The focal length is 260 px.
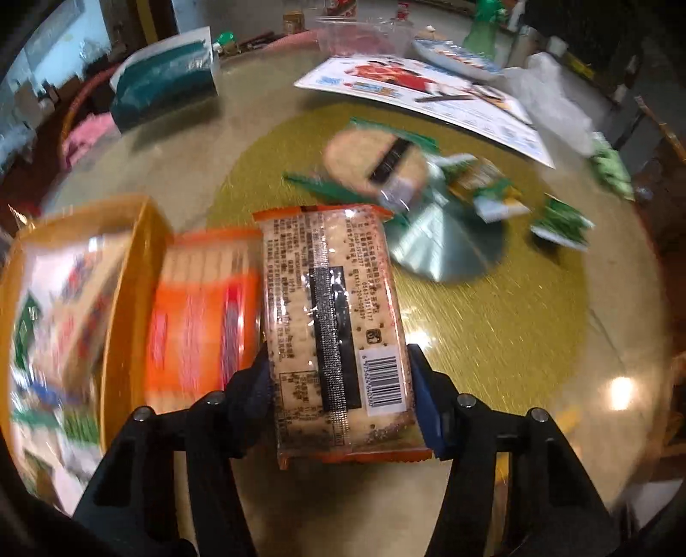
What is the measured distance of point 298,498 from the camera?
11.4 cm

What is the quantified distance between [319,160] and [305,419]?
0.483 ft

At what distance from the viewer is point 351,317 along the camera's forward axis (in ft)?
0.324

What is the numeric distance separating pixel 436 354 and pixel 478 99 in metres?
0.337

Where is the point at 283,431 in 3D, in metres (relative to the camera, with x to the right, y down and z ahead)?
(-0.021, 0.054, 0.084)

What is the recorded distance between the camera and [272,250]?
111mm

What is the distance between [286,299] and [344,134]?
132mm

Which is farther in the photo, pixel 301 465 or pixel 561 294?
pixel 561 294

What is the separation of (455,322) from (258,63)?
485mm

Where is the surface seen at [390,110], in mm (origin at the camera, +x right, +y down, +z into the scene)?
(50, -174, 221)

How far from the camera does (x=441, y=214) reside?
16.4 cm

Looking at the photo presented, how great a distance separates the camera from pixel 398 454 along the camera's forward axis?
8.1cm

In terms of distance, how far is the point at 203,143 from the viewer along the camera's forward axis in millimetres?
229

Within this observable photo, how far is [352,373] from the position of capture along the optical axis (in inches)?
3.59

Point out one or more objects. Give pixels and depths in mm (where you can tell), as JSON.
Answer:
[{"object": "orange box", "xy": [142, 239], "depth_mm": 104}, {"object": "round cracker pack", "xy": [373, 160], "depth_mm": 155}, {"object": "teal tissue box", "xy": [167, 86]}, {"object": "gold turntable", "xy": [492, 321], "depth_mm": 142}]

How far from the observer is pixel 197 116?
0.836 feet

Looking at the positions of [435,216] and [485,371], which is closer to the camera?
[485,371]

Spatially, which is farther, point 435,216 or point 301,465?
point 435,216
